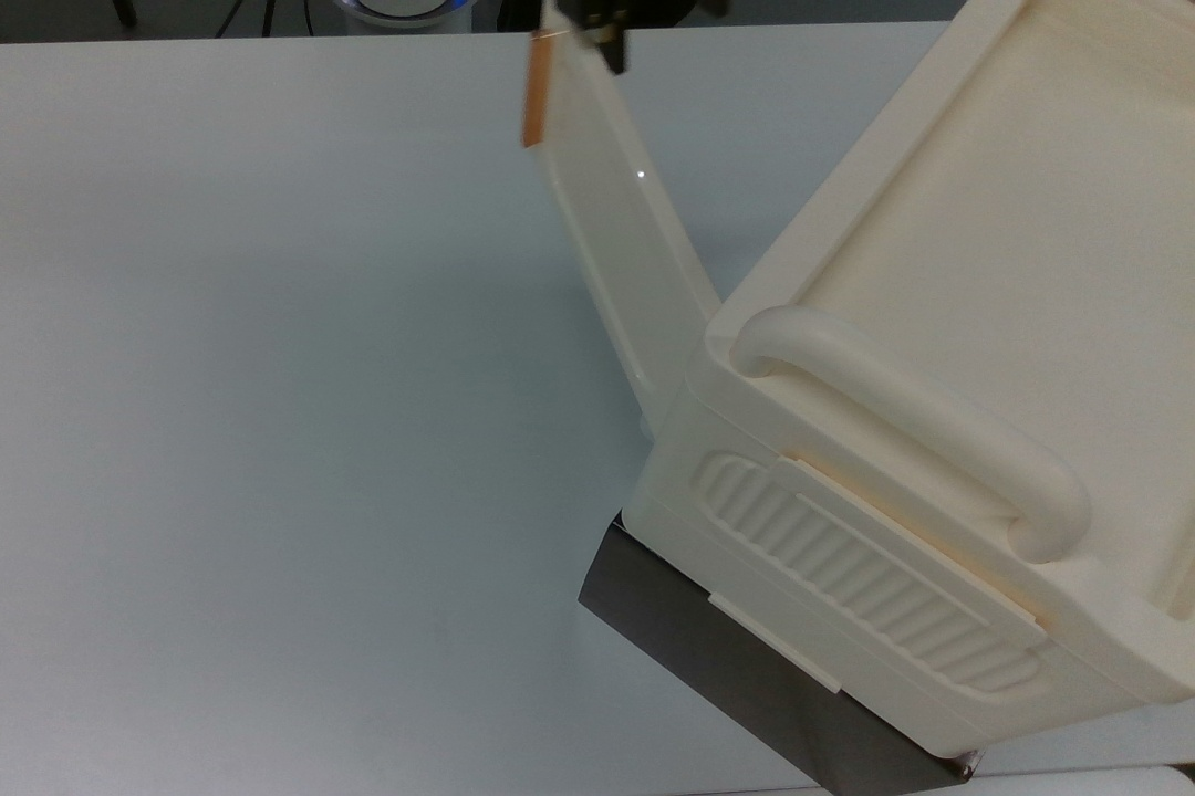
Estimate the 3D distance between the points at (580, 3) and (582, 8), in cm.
0.3
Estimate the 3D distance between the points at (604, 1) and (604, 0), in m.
0.001
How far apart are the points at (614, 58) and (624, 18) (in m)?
0.027
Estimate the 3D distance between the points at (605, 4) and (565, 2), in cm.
2.2
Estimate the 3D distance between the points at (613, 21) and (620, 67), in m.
0.030
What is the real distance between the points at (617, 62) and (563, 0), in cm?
5.4
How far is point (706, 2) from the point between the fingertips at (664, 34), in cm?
3.5
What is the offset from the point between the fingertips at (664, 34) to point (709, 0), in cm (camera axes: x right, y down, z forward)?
2.8, -2.2, 0.2
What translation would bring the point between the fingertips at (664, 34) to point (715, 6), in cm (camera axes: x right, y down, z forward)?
3.1, -1.8, 0.1
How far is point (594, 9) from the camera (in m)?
0.540
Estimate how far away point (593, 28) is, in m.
0.573
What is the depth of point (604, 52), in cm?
57.7
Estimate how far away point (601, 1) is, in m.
0.540
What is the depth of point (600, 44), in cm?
57.6
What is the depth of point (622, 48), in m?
0.574
